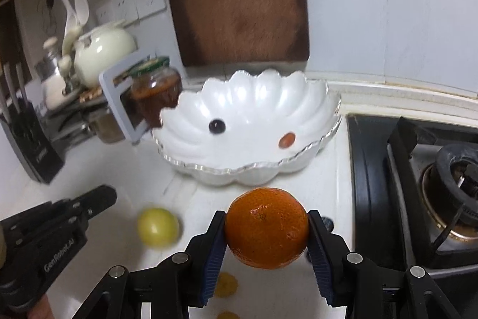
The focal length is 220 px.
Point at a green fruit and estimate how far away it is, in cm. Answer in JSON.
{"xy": [158, 226], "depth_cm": 19.8}
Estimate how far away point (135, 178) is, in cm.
32.4
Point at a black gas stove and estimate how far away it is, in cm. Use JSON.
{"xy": [425, 175], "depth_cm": 23.8}
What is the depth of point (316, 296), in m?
0.17
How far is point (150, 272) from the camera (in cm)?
7.0
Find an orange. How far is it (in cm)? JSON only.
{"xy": [266, 229], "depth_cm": 9.7}
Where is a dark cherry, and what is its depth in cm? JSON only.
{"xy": [216, 125], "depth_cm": 35.8}
